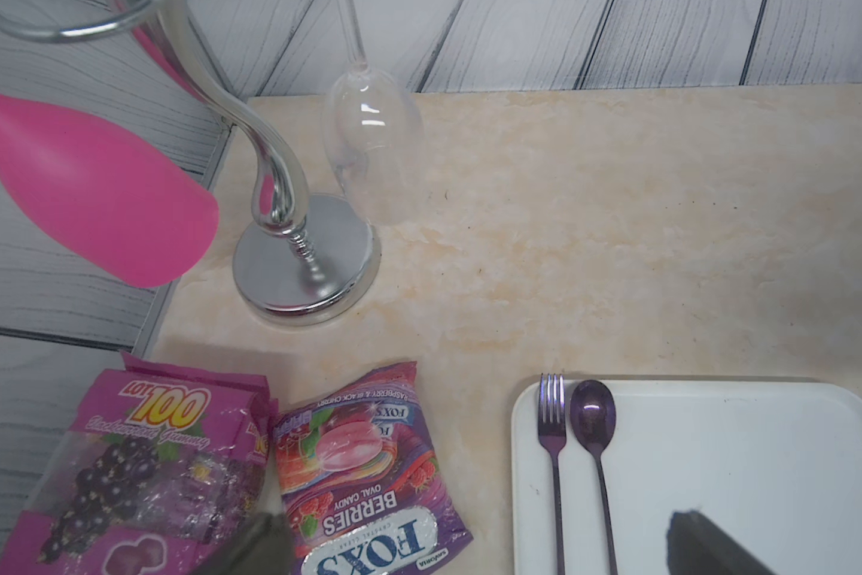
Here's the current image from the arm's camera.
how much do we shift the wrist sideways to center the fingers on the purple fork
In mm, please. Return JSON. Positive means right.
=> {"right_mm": 75}
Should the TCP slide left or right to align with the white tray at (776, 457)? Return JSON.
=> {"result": "right"}
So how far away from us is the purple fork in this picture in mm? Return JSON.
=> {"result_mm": 332}
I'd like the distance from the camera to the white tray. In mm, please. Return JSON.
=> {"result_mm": 324}
